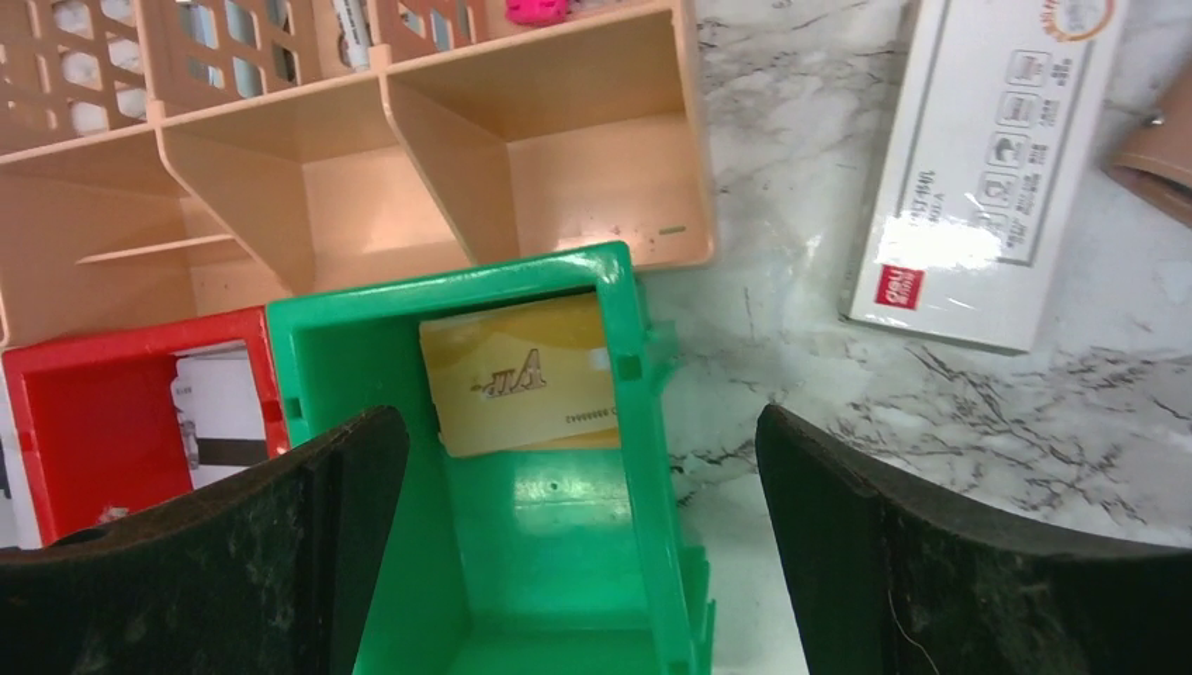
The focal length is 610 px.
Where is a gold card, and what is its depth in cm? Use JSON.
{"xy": [513, 371], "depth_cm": 25.0}
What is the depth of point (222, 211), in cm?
20.5
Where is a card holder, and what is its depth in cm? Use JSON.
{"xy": [1164, 149], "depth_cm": 18.3}
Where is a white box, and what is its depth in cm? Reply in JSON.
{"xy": [984, 170], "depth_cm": 18.2}
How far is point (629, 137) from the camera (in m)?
0.236
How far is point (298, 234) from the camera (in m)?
0.240
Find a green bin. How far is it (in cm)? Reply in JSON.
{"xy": [640, 464], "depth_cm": 17.1}
